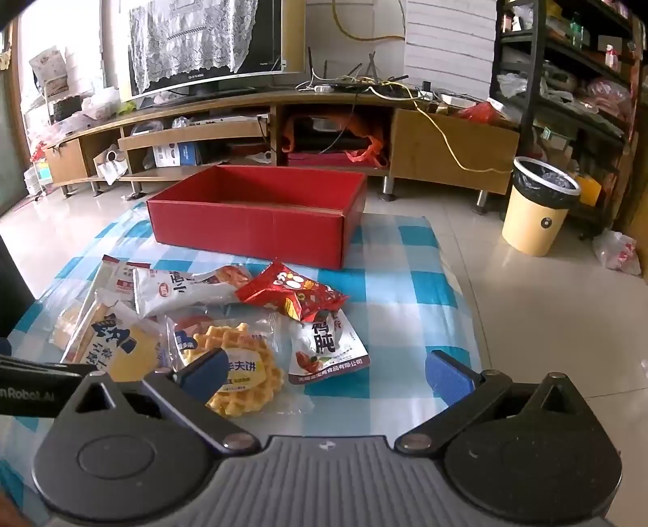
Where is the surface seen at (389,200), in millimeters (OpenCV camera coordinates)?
(237, -305, 1085)

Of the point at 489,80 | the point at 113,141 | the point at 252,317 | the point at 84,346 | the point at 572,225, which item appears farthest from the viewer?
the point at 113,141

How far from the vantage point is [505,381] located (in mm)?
78

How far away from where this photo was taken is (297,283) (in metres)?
0.31

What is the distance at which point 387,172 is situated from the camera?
98.8 centimetres

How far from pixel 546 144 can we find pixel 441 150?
0.54 m

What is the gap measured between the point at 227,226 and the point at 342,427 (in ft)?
0.85

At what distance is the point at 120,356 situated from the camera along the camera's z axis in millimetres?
200

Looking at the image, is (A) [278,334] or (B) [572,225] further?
(B) [572,225]

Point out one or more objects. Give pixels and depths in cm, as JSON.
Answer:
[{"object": "waffle packet", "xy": [239, 369], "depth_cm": 21.4}, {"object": "red box", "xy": [259, 227], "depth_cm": 33.8}, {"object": "checked cloth", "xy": [409, 284], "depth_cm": 33.8}]

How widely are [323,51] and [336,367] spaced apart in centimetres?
130.5

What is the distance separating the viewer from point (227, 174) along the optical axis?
0.49 meters

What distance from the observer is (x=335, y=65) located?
3.439 ft

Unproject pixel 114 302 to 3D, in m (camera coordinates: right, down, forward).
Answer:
(-0.192, 0.018, 0.224)

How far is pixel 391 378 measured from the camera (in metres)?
0.25

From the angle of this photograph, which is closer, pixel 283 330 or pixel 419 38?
pixel 283 330

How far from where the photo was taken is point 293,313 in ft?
0.90

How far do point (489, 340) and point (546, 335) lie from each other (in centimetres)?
18.4
